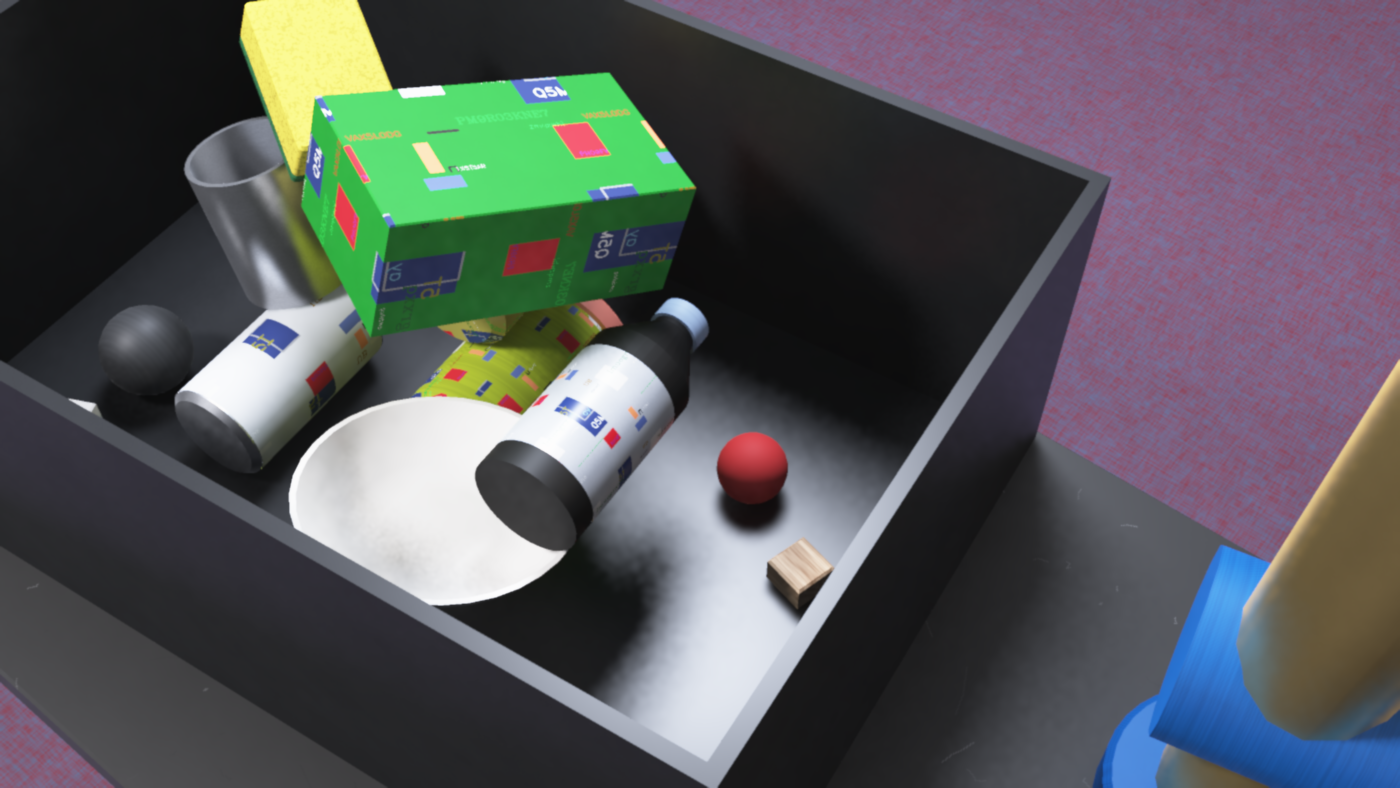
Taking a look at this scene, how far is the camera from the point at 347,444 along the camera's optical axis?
32.83 inches

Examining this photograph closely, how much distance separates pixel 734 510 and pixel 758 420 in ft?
0.23

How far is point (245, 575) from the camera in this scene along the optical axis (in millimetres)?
705

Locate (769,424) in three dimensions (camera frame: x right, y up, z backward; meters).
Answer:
(0.044, -0.019, -0.969)

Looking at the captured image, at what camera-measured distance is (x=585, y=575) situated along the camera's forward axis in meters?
0.90

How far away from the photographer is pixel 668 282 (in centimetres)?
104.6

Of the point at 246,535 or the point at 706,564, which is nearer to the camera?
the point at 246,535

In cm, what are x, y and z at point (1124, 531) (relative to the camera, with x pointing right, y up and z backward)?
(25.5, -8.3, -92.4)

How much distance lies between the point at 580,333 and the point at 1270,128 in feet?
6.46

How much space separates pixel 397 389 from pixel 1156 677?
0.49 metres

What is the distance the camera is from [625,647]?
2.842 ft

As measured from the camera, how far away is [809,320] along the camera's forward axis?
99.7cm

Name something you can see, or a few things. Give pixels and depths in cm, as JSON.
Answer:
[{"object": "sponge", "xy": [306, 64], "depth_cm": 87.2}, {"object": "block", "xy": [799, 572], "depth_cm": 87.7}]

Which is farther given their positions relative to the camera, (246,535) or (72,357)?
(72,357)

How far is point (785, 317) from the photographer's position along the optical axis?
1.01m

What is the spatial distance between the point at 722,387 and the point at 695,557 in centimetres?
13.1

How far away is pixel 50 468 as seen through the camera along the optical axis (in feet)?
2.47
